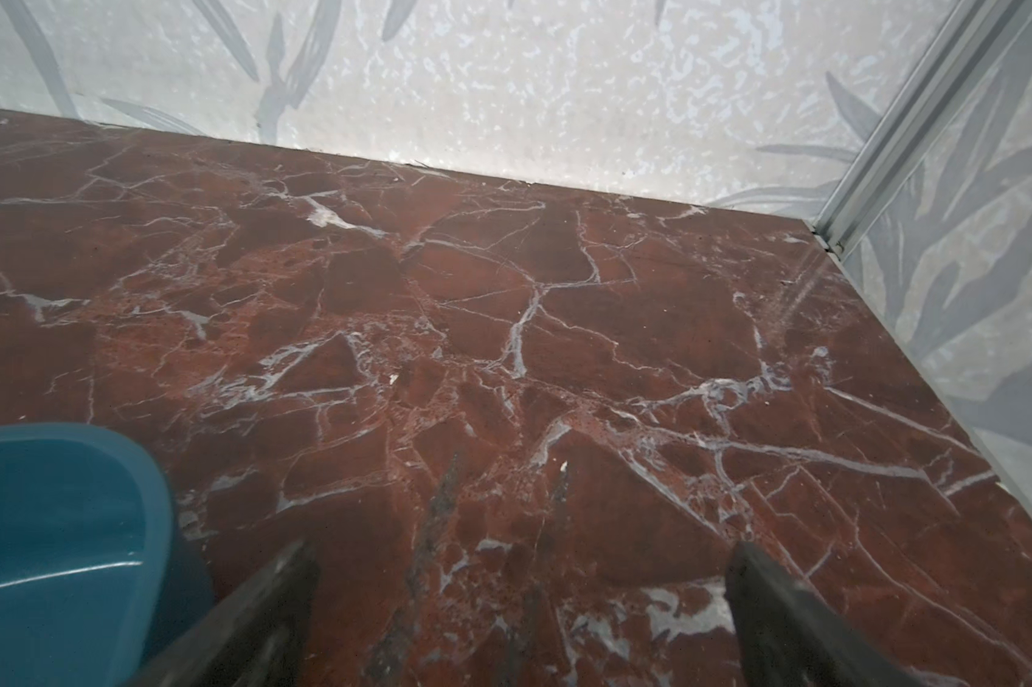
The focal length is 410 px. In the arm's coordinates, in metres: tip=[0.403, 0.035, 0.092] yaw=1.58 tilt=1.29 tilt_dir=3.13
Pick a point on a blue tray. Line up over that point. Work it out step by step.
Blue tray: pixel (42, 494)
Going straight down, the gripper lands at: (489, 650)
Error right in the image ~ -0.142 m
Error up in the image ~ 0.025 m
Image right, in the arm's axes = (cos(yaw), sin(yaw)) = (cos(1.58), sin(1.58)) = (-0.009, 1.000)
Image up, in the arm's axes = (-sin(yaw), cos(yaw)) = (-1.000, -0.009)
Move = error right * image right + error up * image up = -0.142 * (-0.009, 1.000) + 0.025 * (-1.000, -0.009) = (-0.024, -0.142) m
Goal = tip + move = (0.403, 0.035) + (-0.024, -0.142) = (0.379, -0.107) m
Distance to move = sqrt((-0.024)**2 + (-0.142)**2) = 0.144 m
Lined up to begin with (within 0.02 m)? 0.144 >= 0.02, so no
